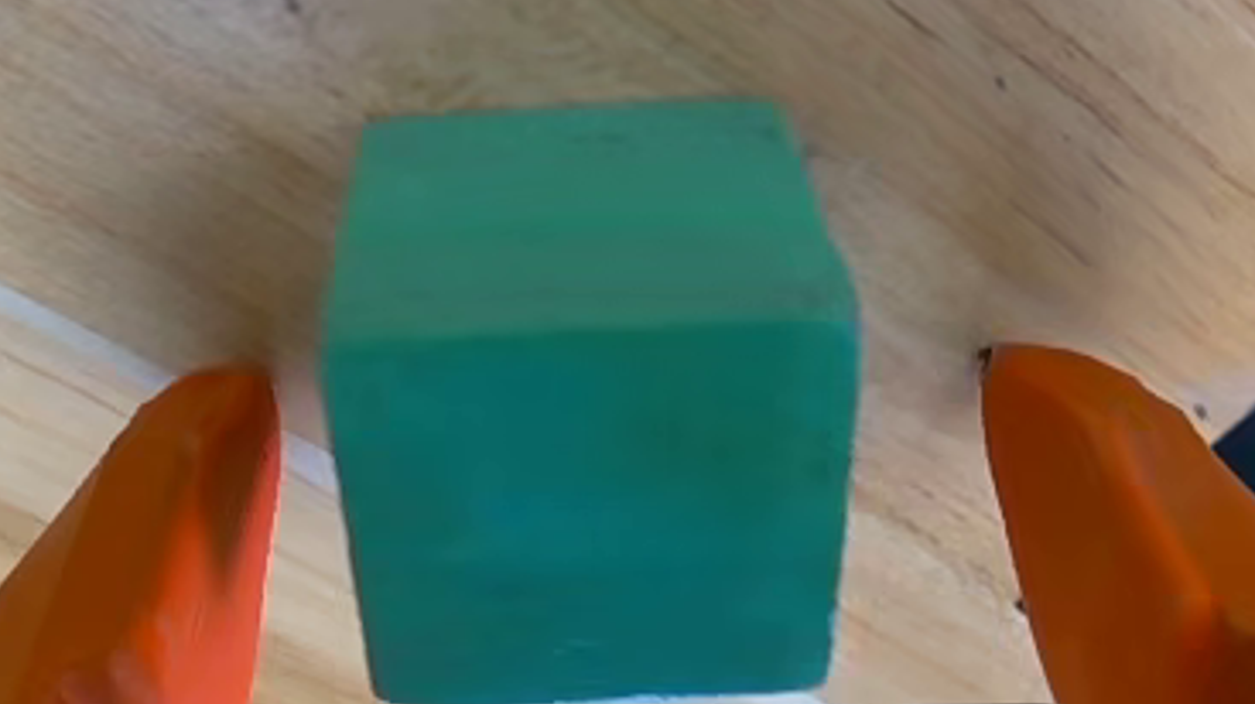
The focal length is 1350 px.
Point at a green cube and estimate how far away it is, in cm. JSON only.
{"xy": [589, 363], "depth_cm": 9.9}
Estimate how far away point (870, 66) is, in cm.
13.0
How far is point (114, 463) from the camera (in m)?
0.120
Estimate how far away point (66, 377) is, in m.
0.147
